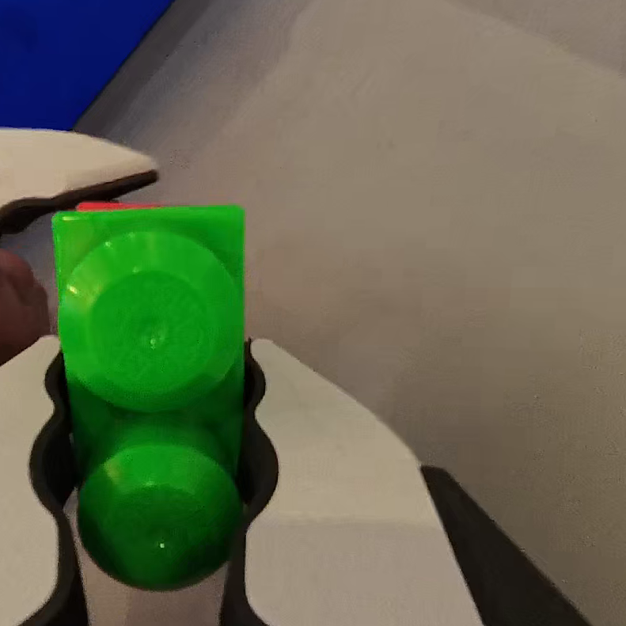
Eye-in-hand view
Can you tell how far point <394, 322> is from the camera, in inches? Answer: In this image, the depth of point <394, 322> is roughly 9.7 inches.
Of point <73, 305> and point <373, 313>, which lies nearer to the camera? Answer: Of point <373, 313> and point <73, 305>, the one nearer the lens is point <73, 305>.
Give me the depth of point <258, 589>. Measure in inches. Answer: The camera is separated from point <258, 589> by 2.8 inches.
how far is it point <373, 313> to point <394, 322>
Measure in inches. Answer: Taking depth into account, point <373, 313> and point <394, 322> are 0.3 inches apart.
